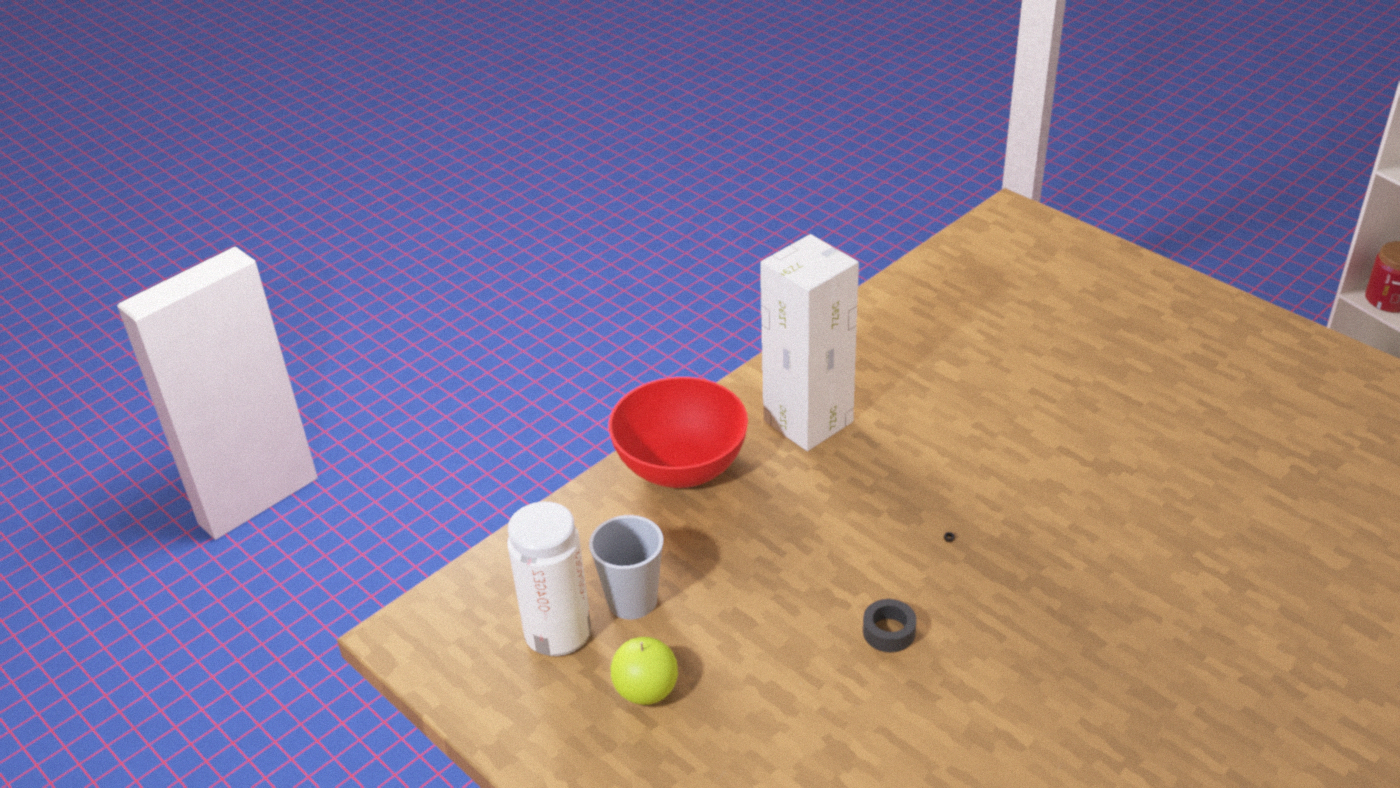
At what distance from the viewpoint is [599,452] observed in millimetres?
2962

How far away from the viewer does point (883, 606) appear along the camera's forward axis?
136.6 cm

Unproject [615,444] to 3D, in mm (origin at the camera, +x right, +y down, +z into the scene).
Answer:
(-86, 51, 1493)

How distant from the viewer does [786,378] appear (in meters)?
1.526

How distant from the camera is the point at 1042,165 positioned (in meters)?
3.021

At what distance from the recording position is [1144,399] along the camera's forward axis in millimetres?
1602

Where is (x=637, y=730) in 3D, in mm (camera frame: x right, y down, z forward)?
(-55, 296, 1293)

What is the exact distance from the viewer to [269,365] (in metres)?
2.719

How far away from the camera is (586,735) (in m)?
1.291

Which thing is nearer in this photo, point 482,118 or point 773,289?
point 773,289

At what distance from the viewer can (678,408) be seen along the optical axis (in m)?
1.582

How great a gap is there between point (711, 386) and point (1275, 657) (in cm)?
61.2

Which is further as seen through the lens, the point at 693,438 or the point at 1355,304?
the point at 1355,304

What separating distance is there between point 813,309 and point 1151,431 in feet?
1.333

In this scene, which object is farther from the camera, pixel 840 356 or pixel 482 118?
pixel 482 118

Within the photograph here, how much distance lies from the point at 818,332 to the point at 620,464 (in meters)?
0.260

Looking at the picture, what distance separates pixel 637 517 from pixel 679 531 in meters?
0.106

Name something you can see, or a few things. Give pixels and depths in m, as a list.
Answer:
- jar (549, 578): 1.287 m
- cup (628, 549): 1.402 m
